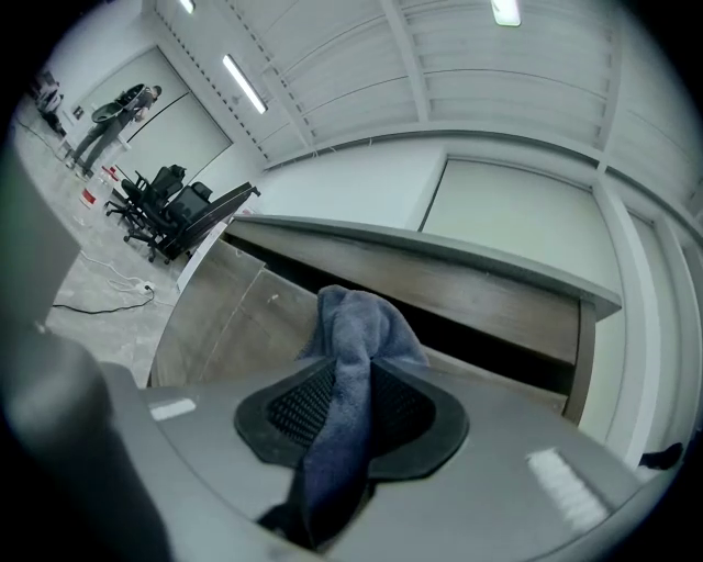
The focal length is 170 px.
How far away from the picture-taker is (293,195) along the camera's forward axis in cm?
167.4

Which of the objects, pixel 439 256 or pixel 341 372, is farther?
pixel 439 256

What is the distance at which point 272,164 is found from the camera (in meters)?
2.804

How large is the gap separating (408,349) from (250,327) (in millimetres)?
187

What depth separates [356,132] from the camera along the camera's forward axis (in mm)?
1758

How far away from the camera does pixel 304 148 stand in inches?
88.50

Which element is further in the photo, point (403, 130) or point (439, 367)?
point (403, 130)

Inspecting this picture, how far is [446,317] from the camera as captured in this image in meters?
0.110

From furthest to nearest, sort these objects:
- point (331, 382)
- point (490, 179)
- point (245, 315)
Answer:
point (490, 179), point (245, 315), point (331, 382)

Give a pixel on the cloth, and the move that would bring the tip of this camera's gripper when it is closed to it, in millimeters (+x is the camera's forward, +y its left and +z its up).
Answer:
[355,352], offset (-7, -5, 5)

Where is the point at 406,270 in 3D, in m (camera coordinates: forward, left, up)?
(0.142, -0.043, 0.007)

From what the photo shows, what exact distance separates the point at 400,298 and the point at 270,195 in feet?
8.392

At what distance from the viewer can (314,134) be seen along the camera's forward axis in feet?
6.650

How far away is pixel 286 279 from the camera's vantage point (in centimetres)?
20.5

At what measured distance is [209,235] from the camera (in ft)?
4.255

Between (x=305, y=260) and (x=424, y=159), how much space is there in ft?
5.058

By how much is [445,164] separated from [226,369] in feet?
6.441

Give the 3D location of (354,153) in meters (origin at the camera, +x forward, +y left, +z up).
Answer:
(1.728, 0.050, 1.546)
